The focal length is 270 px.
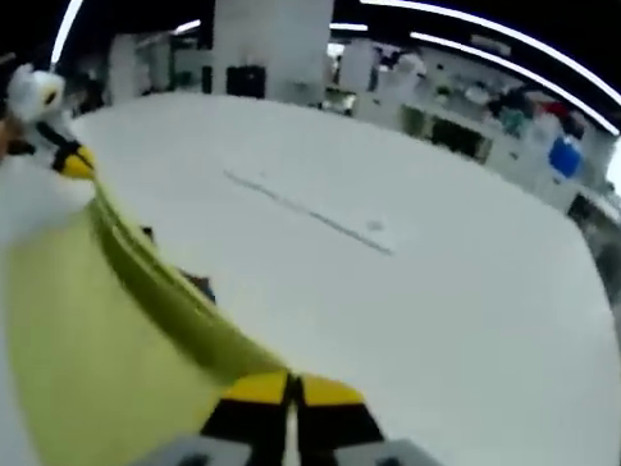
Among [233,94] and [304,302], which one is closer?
[304,302]

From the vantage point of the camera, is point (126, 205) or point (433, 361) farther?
point (126, 205)

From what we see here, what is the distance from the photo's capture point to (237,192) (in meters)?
0.377

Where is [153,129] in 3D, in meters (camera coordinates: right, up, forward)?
(-0.463, 0.319, 0.663)

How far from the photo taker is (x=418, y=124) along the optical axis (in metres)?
2.400

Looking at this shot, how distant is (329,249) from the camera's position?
0.294m

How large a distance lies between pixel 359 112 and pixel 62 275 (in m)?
2.354

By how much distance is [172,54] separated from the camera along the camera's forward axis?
4282 mm

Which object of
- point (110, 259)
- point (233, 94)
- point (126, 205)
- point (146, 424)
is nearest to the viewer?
point (146, 424)

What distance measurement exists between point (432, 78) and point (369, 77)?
3.667 m

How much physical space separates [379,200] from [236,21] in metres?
3.025

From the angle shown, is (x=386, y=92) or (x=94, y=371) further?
(x=386, y=92)

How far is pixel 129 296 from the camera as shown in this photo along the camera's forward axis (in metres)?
0.182

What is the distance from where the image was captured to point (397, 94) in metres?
1.995

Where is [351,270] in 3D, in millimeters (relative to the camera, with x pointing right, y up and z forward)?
(42, -38, 269)

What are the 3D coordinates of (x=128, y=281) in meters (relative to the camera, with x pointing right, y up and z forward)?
(-0.158, -0.040, 0.193)

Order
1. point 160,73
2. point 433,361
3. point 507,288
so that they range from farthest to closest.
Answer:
point 160,73, point 507,288, point 433,361

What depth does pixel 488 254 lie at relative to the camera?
324mm

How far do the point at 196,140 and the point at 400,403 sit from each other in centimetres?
63.3

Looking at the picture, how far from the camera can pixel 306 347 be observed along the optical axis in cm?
19.3

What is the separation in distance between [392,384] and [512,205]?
1.814 ft

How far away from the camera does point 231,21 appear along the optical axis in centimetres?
220.3

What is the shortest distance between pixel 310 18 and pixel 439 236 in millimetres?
3180
